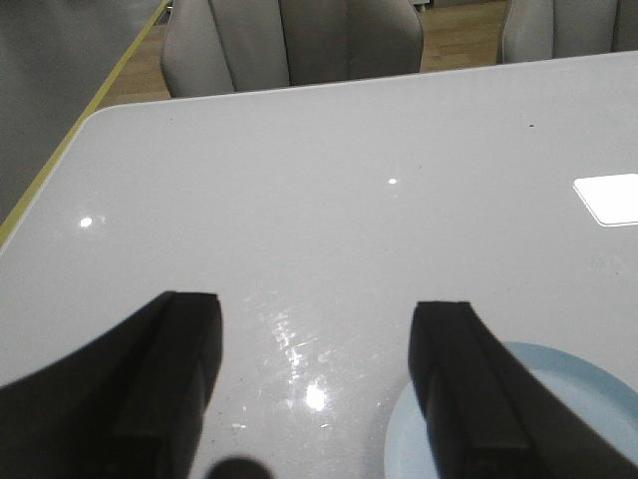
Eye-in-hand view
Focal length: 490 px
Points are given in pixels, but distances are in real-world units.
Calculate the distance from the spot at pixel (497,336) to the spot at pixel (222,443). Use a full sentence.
The spot at pixel (222,443) lies at a distance from the spot at pixel (497,336) of about 8.8 in.
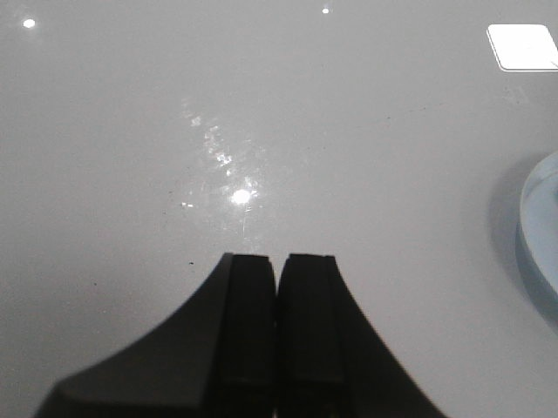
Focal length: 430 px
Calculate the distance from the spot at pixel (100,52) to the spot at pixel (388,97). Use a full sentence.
The spot at pixel (388,97) lies at a distance from the spot at pixel (100,52) of about 12.1 in.
